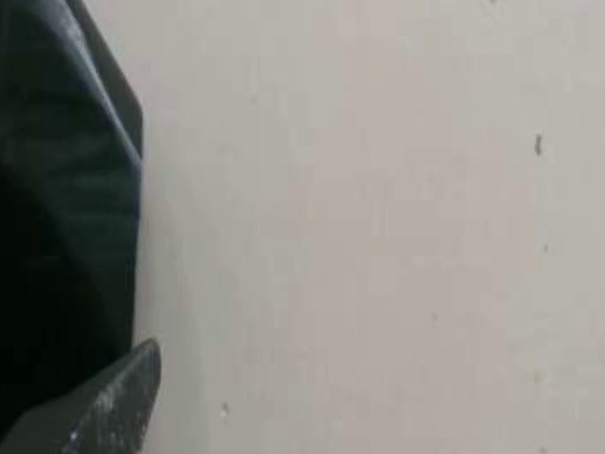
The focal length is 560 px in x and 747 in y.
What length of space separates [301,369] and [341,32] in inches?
6.92

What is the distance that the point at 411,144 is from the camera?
15.13 inches

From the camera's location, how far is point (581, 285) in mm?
379

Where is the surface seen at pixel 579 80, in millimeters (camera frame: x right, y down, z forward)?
(193, -76, 380)

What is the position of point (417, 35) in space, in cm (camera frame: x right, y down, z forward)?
(7.9, -9.7, 38.4)

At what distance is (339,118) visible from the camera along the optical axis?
0.387 m

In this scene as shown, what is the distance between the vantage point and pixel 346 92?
38.6cm

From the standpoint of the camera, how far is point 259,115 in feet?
1.276

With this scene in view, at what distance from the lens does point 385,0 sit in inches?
15.17

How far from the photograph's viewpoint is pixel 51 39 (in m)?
0.328

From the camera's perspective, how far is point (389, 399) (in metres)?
0.384

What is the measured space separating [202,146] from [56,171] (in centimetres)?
9.4

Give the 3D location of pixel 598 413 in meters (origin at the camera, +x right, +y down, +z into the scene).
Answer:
(0.213, 0.100, 0.378)

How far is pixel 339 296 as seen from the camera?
38.6 centimetres

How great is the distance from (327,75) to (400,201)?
8.1 cm

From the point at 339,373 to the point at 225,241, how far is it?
0.105 metres

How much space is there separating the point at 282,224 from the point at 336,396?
9.8 centimetres

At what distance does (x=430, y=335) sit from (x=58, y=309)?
0.238m
